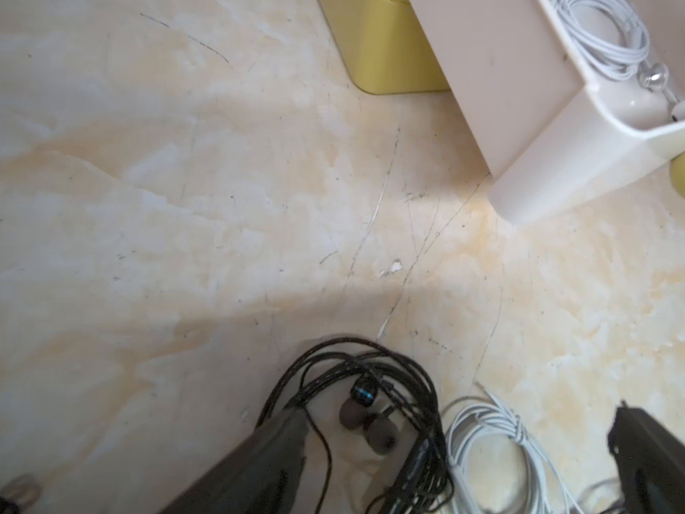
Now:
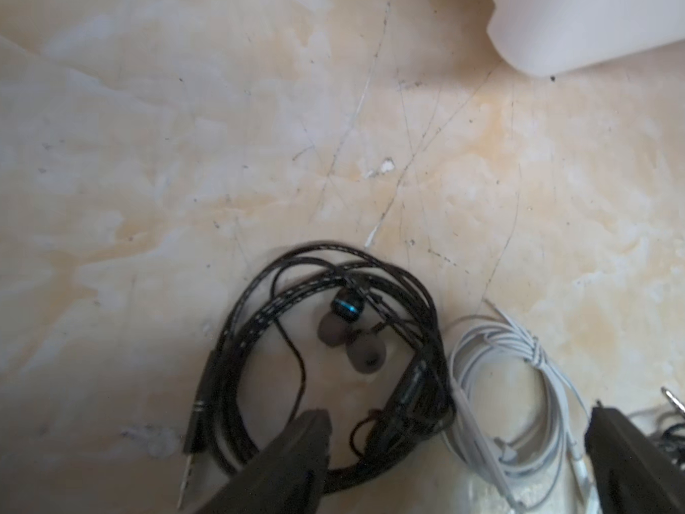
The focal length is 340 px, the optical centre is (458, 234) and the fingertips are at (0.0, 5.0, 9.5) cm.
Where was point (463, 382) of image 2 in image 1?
[459, 459]
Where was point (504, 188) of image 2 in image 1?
[490, 283]
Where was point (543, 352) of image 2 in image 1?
[524, 429]
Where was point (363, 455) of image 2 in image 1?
out of view
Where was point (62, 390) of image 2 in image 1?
[120, 476]
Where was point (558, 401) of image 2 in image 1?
[537, 473]
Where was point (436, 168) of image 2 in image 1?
[436, 267]
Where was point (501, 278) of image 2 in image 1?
[488, 362]
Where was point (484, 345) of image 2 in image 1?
[475, 424]
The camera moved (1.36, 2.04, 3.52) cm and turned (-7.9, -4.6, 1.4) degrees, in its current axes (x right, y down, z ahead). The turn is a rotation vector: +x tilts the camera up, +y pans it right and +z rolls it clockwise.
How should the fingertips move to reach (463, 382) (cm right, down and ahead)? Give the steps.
In image 1: (459, 459)
Lens distortion: small
Corrected for the turn = (459, 459) rotated by (7.9, 4.6, -1.4) degrees = (490, 397)
Parallax in x = 490 - 463 = 27 px
Pixels from centre = 490 - 458 = 32 px
Depth = (focal length * move right - pixels from centre * move ahead) / parallax = (340 * 1.36 - 32 * 3.52) / 27 = (462.4 - 112.64) / 27 = 349.76 / 27 = 13.0 cm
Right of the camera ~ 0.2 cm
Down from the camera ~ 5.3 cm
Offset = (right, down, depth) - fingertips = (0.2, 5.3, 13.0) - (0.0, 5.0, 9.5) = (0.2, 0.3, 3.5) cm
Between the fingers? no
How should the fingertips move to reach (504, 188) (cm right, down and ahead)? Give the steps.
In image 1: (490, 283)
Lens distortion: small, but non-square pixels can throw off triangulation
Depth by eye ~ 17.2 cm
Right of the camera ~ 2.3 cm
Down from the camera ~ -2.1 cm
Offset = (right, down, depth) - fingertips = (2.3, -2.1, 17.2) - (0.0, 5.0, 9.5) = (2.3, -7.1, 7.7) cm
Between the fingers? no
